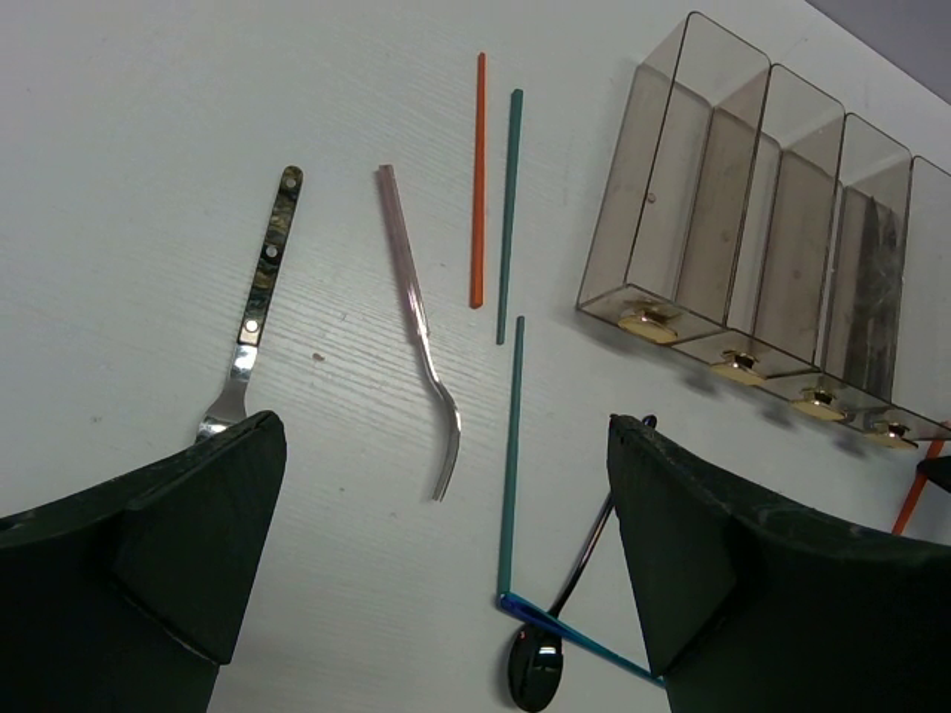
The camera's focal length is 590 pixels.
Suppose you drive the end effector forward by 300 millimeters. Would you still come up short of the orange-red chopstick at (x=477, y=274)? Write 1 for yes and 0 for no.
0
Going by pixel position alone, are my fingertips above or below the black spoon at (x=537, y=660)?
above
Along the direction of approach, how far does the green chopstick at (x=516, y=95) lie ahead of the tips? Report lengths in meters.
0.333 meters
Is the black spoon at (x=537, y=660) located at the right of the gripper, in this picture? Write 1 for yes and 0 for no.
1
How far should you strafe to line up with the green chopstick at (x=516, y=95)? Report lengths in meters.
right by 0.040 meters
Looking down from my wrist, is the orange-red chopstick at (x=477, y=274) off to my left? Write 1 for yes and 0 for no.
0
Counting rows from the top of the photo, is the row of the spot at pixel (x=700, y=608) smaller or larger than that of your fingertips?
larger
